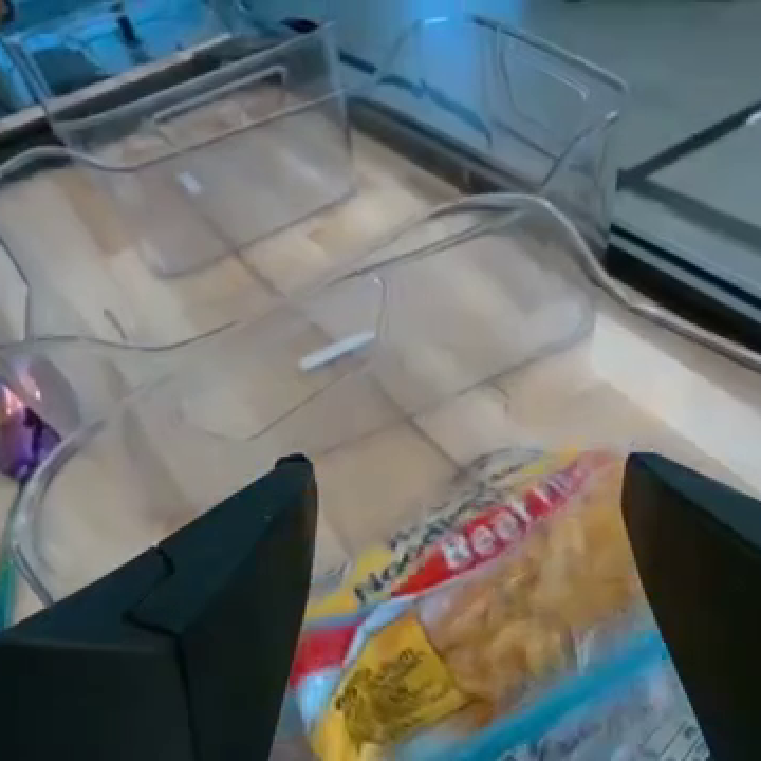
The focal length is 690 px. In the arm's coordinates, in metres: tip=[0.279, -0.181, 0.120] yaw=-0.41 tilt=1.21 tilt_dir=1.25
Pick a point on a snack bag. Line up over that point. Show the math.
Snack bag: pixel (506, 599)
Spot straight below the gripper: (532, 674)
Offset right in the image ~ -0.004 m
Offset up in the image ~ 0.018 m
Image right, in the arm's axes = (cos(yaw), sin(yaw)) = (cos(-0.41), sin(-0.41)) = (0.917, -0.399)
Image up, in the arm's axes = (-sin(yaw), cos(yaw)) = (0.399, 0.917)
Move = offset right * image right + offset up * image up = -0.004 * (0.917, -0.399) + 0.018 * (0.399, 0.917) = (0.004, 0.018) m
New position = tip + move = (0.279, -0.181) + (0.004, 0.018) = (0.283, -0.163) m
Length of the move = sqrt(0.004**2 + 0.018**2) = 0.018 m
Already lined up (within 0.02 m)? 0.018 < 0.02, so yes
